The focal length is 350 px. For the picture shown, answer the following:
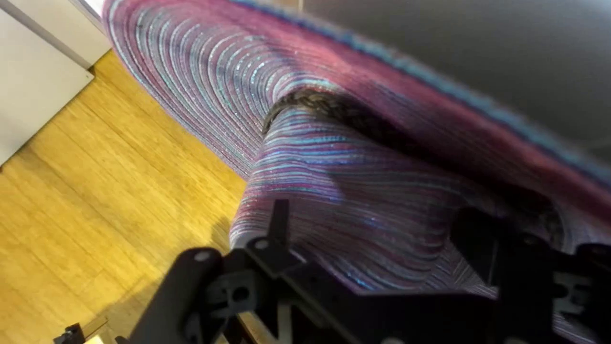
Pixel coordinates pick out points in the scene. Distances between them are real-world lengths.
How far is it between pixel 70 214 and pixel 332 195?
145.3cm

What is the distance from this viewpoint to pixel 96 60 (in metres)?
1.363

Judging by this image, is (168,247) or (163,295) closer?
(163,295)

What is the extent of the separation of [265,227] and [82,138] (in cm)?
145.5

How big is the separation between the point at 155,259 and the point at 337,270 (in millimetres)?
1321

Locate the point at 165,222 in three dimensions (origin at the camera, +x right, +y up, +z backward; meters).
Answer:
(-0.531, -0.182, -1.309)

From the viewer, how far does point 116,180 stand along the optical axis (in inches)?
51.73

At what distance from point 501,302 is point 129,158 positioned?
4.728ft

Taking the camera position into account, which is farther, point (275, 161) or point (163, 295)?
point (275, 161)

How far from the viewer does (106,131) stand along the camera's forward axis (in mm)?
1331

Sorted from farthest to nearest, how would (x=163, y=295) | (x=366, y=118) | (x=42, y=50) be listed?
1. (x=42, y=50)
2. (x=366, y=118)
3. (x=163, y=295)

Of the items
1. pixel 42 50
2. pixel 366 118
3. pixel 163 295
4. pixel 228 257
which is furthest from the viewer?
pixel 42 50

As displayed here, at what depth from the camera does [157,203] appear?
1.315 metres

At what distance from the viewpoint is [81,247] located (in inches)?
50.44

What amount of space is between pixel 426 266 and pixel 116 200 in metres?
1.394

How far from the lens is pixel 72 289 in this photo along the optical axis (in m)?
1.263

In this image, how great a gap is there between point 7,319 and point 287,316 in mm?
1618

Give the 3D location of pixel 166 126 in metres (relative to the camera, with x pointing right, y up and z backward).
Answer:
(-0.543, 0.184, -1.349)

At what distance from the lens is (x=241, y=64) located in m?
0.158

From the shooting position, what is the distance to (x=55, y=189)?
129.8 cm

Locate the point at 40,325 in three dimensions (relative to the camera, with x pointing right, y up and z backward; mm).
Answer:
(-947, -534, -1242)

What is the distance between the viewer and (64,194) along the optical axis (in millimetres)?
1298
